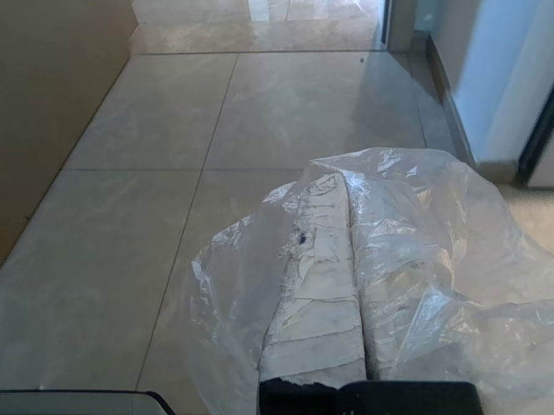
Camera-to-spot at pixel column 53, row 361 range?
approximately 81.1 centimeters
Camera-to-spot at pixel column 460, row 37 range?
approximately 107.8 centimeters
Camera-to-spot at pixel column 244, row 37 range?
approximately 159.2 centimeters
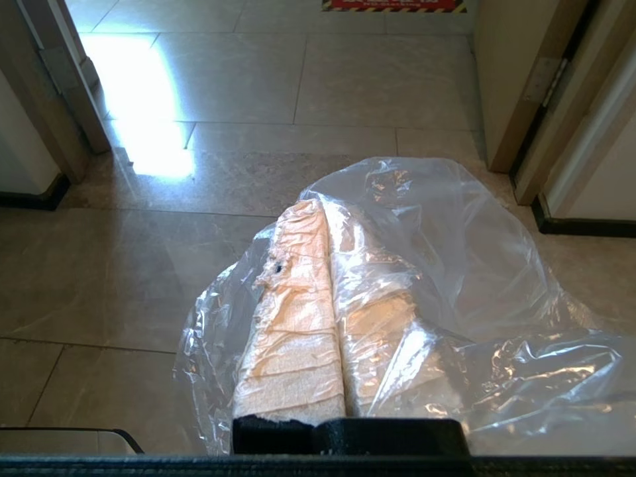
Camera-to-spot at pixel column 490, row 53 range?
approximately 130.4 centimeters
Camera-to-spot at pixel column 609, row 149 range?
approximately 85.6 centimeters
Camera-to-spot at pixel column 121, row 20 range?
approximately 177.0 centimeters
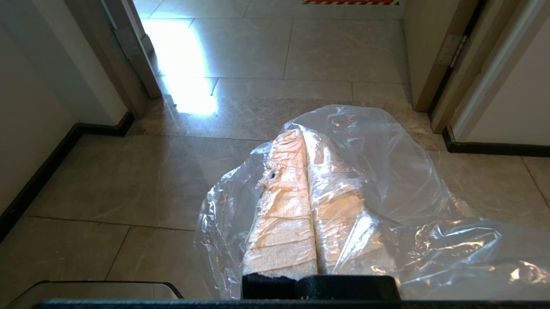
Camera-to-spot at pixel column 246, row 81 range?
approximately 129.4 centimeters
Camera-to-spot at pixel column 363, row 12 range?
approximately 171.4 centimeters
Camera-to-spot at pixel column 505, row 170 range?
approximately 91.2 centimeters
